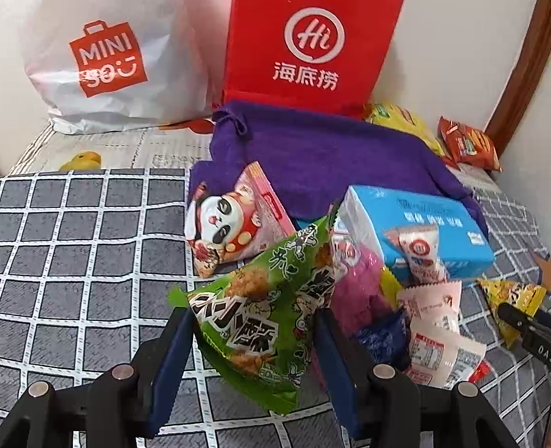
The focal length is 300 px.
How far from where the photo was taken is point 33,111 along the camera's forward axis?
410mm

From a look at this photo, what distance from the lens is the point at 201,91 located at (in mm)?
387

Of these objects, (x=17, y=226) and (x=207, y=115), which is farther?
(x=207, y=115)

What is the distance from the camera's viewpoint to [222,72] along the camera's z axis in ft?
1.49

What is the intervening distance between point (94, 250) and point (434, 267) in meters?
0.26

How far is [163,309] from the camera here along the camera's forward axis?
0.641ft

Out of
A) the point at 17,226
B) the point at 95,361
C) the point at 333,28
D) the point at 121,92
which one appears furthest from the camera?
the point at 333,28

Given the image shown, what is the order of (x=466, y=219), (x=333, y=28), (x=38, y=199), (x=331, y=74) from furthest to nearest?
(x=331, y=74), (x=333, y=28), (x=466, y=219), (x=38, y=199)

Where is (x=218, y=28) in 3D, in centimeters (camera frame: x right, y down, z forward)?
(-8.5, -31.7, 39.8)

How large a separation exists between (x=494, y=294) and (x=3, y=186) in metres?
0.56

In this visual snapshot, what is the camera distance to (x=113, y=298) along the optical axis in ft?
0.62

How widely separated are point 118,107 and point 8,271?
25.0cm

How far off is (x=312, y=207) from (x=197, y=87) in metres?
0.25

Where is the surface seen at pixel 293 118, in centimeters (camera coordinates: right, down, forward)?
(2.8, -15.6, 42.3)

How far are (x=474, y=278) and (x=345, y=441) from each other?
0.704 feet

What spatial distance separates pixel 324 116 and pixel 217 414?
1.349 feet

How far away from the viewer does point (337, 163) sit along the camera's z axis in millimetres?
389

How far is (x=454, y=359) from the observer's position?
6.30 inches

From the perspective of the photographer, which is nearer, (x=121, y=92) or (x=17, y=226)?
(x=17, y=226)

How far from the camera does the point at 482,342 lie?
23.0cm

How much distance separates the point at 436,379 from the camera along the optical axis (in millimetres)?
158

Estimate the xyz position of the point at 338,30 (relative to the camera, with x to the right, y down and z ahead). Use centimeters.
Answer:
(9.2, -26.8, 34.3)

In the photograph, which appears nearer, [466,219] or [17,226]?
[17,226]
